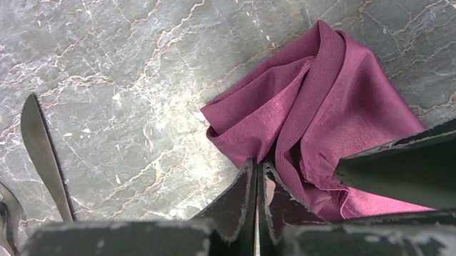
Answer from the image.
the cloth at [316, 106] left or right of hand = right
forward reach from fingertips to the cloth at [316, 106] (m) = 0.021
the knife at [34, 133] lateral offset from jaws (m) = left 0.122
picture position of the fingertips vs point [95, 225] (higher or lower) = higher
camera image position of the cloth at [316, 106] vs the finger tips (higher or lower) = higher
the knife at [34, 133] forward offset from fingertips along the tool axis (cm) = 2.4
